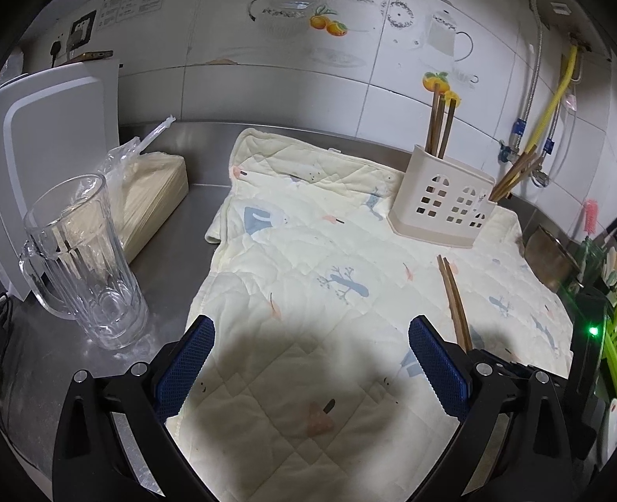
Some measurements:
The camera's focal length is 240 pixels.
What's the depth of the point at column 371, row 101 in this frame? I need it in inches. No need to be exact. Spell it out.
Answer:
Fourteen inches
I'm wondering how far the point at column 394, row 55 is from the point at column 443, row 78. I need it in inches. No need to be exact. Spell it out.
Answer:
Four inches
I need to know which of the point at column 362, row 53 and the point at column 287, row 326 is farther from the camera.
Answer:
The point at column 362, row 53
